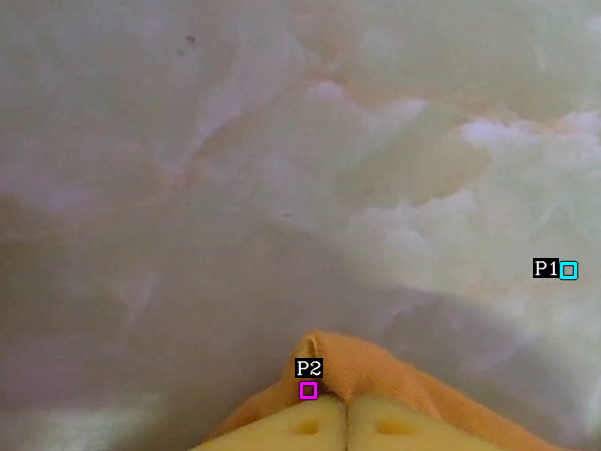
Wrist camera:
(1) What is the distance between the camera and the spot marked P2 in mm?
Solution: 99 millimetres, roughly.
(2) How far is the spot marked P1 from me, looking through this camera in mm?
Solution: 127 millimetres.
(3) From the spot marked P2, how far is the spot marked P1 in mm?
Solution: Roughly 65 millimetres.
